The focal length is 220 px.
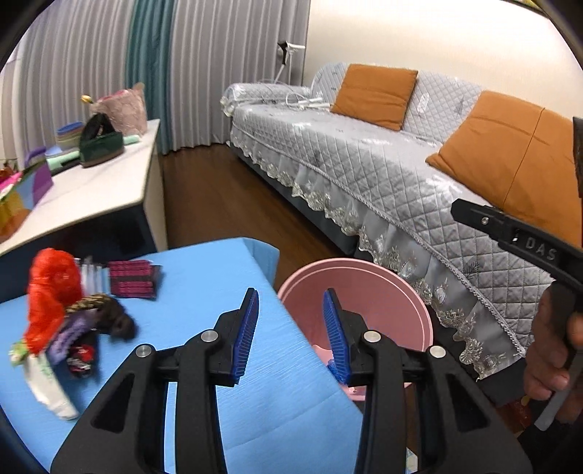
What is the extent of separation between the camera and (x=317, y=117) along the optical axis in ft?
3.220

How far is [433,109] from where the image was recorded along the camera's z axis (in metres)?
0.838

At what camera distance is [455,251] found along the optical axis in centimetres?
38.0

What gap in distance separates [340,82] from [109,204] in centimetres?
161.4

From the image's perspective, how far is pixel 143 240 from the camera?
0.284m

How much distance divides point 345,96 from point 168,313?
140.3 centimetres

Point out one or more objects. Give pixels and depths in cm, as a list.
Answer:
- dark red striped packet (131,279): 23.9 cm
- grey quilted sofa (364,168): 55.7 cm
- pink bin (364,288): 40.3 cm
- counter (204,288): 27.3 cm
- white side table (102,182): 29.5 cm

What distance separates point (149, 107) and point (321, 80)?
4.788ft

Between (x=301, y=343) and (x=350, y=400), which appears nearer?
(x=350, y=400)

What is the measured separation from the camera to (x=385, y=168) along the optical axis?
1.654 ft

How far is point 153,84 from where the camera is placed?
1.282m

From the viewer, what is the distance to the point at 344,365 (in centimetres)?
6.9

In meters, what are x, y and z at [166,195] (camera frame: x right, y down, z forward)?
(-0.698, -0.237, 1.095)

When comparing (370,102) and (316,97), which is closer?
(370,102)

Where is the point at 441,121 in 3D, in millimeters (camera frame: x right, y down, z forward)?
(740, -574, 818)

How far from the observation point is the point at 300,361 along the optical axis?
207 millimetres

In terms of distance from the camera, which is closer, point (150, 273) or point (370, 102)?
point (150, 273)

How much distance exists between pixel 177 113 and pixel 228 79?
54.9 centimetres
